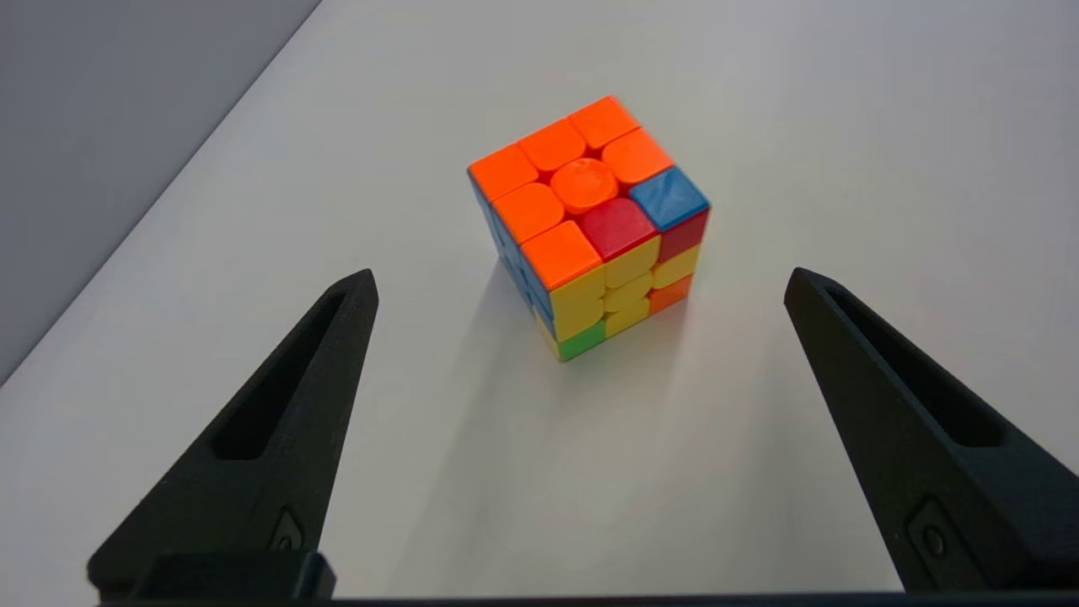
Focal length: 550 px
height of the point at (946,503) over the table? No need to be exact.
110 mm.

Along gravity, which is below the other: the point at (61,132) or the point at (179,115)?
The point at (179,115).

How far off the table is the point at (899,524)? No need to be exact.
97 mm.

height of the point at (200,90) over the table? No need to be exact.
21 mm.

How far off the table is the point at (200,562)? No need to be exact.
134 mm.

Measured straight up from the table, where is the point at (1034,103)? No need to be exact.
0 mm.

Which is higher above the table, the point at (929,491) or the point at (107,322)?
The point at (929,491).

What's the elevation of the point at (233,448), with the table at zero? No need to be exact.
122 mm.

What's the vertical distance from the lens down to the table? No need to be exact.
193 mm.

